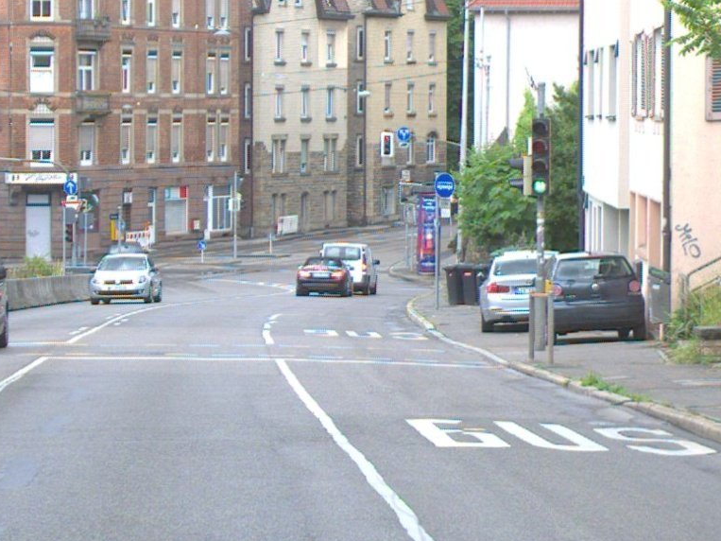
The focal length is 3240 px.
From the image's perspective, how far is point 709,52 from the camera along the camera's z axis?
4854cm

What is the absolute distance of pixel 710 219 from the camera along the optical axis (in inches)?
1916

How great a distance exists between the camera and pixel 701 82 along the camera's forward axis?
159 ft

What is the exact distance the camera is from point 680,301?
47.7 metres

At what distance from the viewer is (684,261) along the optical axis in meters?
53.2

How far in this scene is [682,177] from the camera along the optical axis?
172 feet

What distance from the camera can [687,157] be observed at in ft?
171
